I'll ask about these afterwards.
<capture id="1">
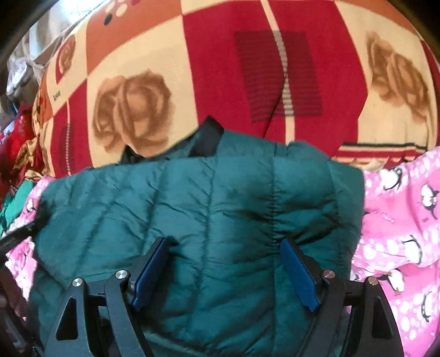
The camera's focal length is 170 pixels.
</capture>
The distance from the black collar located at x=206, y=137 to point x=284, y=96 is 11.7 cm.
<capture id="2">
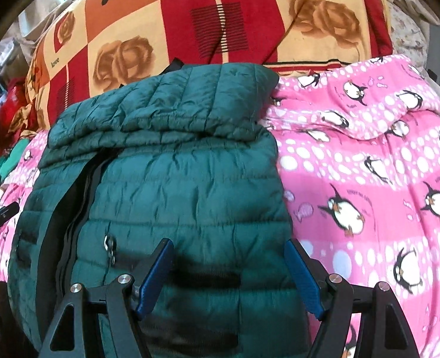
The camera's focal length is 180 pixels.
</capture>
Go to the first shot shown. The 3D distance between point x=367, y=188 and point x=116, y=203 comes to 30.3 cm.
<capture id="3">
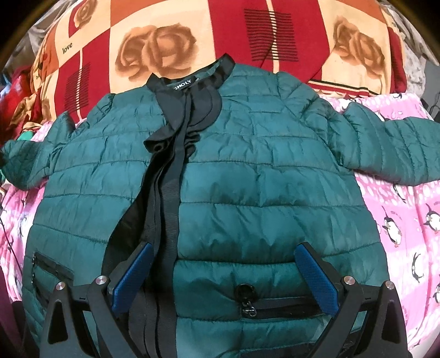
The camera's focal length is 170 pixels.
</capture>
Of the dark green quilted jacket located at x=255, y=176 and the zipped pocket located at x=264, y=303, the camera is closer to the zipped pocket.
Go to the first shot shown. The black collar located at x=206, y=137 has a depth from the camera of 19.5 cm.
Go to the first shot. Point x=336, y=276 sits 6.5 cm from the camera.
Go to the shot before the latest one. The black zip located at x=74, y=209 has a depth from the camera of 16.6 cm.
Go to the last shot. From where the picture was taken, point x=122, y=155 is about 17.5 cm away.
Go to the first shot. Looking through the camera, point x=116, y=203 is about 14.6 cm away.
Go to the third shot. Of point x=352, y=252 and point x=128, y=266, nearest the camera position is point x=128, y=266.
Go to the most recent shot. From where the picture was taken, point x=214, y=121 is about 20.4 cm away.
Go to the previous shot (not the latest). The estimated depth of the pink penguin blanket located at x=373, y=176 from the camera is 17.4 cm.
